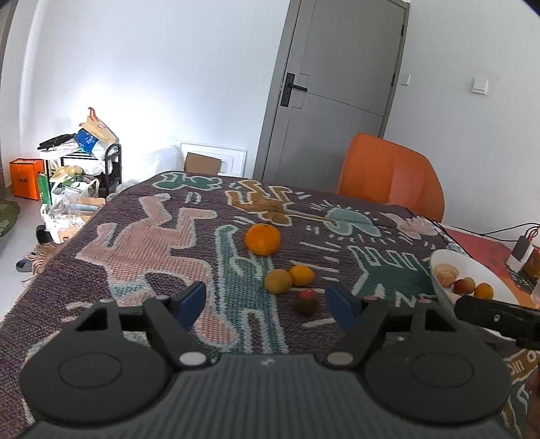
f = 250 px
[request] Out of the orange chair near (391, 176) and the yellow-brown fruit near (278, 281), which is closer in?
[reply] the yellow-brown fruit
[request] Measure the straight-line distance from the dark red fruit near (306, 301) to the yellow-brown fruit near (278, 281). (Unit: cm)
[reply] 3.6 centimeters
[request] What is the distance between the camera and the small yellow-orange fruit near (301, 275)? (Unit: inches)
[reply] 10.3 inches
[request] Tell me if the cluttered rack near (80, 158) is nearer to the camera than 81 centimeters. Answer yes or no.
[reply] no
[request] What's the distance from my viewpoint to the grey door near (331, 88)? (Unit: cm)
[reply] 148.8 centimeters
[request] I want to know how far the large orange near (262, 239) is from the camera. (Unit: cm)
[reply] 29.5 centimeters
